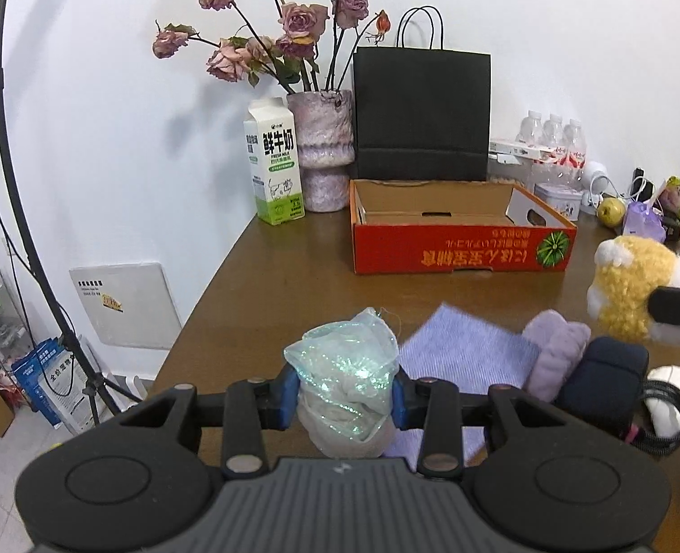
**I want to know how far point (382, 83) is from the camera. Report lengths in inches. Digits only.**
20.9

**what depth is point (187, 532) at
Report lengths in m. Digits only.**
0.037

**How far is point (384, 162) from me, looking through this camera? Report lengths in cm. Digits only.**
60.1

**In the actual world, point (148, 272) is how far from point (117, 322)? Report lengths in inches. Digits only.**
11.7

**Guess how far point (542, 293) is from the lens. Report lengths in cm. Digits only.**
37.6

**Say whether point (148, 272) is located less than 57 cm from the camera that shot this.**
no

